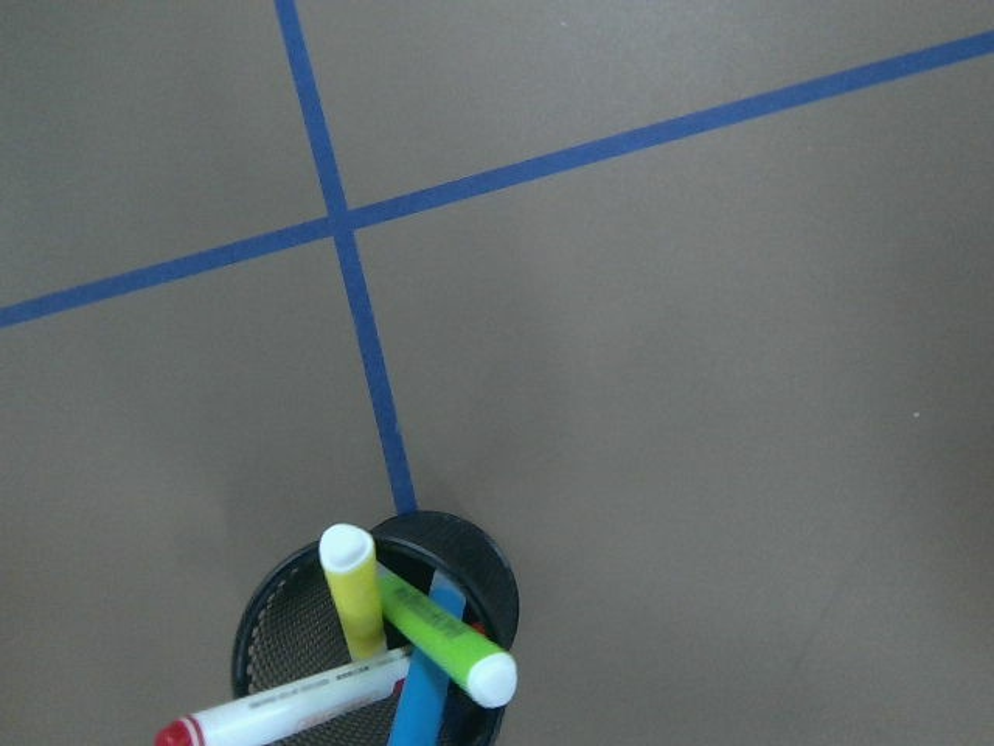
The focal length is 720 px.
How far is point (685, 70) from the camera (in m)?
0.33
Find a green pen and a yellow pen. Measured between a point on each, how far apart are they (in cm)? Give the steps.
Green pen: at (441, 631), depth ≈ 22.1 cm
Yellow pen: at (354, 592), depth ≈ 21.9 cm
Gap in the image plane ≈ 2.9 cm
Depth gap = 22.1 - 21.9 = 0.2 cm
Distance = √(gap in the image plane² + depth gap²) = √(2.9² + 0.2²) = 2.9 cm
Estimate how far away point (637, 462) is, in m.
0.32
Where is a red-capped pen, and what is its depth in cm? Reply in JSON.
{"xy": [288, 709], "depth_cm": 22.2}
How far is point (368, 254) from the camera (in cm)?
33.8
